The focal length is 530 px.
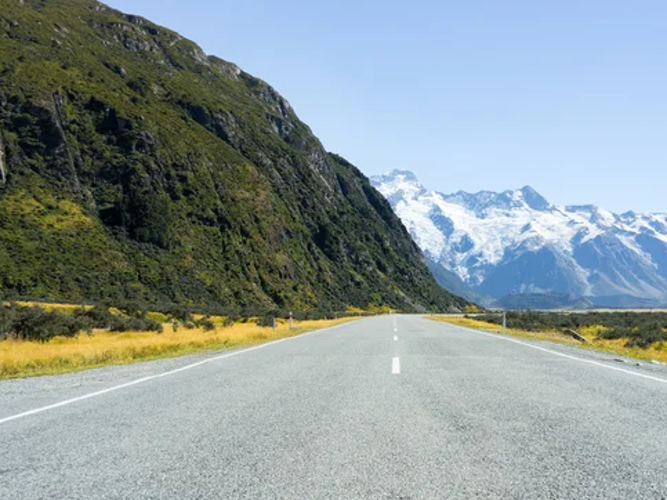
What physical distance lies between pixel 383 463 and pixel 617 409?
409 centimetres

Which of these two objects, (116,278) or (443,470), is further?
(116,278)

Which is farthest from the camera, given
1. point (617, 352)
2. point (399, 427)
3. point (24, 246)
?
point (24, 246)

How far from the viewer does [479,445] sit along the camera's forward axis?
517 centimetres

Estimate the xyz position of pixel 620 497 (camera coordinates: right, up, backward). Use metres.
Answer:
(2.11, -1.82, -3.78)

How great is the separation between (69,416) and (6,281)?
62.4 meters

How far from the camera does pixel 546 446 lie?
511cm

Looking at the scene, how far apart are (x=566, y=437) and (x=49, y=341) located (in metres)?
24.4

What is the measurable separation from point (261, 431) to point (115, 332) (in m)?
29.7

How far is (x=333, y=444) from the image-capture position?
5.29m

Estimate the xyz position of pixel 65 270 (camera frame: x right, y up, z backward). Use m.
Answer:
(-33.13, -2.49, -66.94)

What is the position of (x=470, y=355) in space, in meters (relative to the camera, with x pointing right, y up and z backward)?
(3.70, -2.85, -14.07)

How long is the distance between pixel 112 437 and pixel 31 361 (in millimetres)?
10388

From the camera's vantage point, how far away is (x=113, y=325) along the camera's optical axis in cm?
3393

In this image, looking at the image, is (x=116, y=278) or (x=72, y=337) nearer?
(x=72, y=337)

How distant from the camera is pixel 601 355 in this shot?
1617cm

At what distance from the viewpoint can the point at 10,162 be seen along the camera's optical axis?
77878 millimetres

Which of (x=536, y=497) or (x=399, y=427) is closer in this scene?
(x=536, y=497)

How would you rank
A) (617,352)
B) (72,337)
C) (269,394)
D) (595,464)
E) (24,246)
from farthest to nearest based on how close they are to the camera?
(24,246)
(72,337)
(617,352)
(269,394)
(595,464)

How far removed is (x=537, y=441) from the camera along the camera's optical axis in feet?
17.4

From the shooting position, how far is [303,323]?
1867 inches

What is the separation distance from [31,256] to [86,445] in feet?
226

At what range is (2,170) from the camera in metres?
75.1
